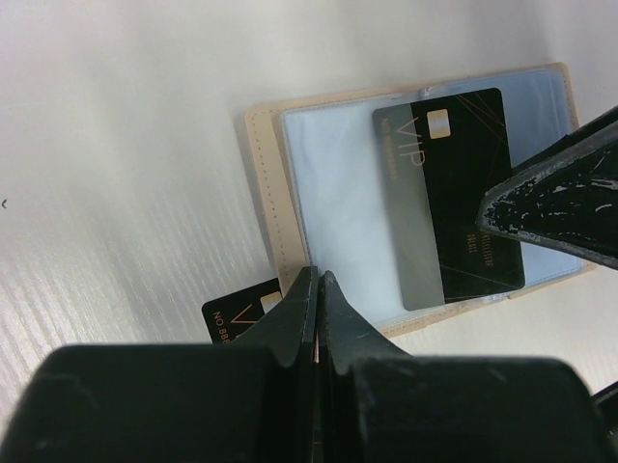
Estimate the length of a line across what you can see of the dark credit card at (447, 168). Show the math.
True size ~ 8.5 cm
Endpoints: (436, 98), (467, 298)
Apparent size = sqrt((467 - 436)**2 + (298 - 98)**2) = 202 px
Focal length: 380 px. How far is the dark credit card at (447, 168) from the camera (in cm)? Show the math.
Distance = focal length * true size / apparent size = 380 * 8.5 / 202 = 16.0 cm
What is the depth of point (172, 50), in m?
0.140
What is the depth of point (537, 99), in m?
0.168
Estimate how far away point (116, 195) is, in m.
0.137
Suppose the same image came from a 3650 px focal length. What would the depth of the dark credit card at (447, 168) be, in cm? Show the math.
Distance = focal length * true size / apparent size = 3650 * 8.5 / 202 = 153.6 cm
